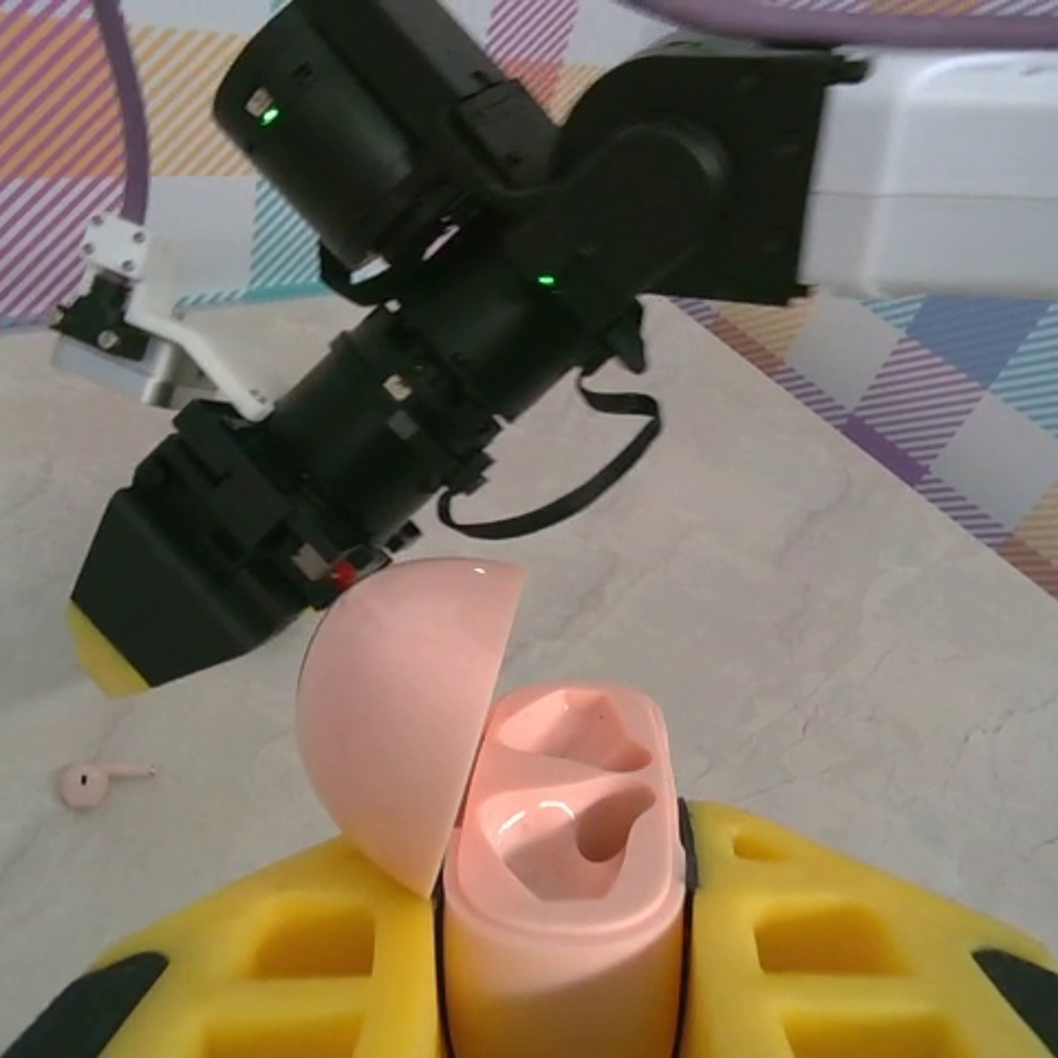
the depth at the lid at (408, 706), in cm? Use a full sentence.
The depth of the lid at (408, 706) is 6.7 centimetres.
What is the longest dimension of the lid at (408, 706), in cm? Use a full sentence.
Lengthwise, the lid at (408, 706) comes in at around 2.6 centimetres.
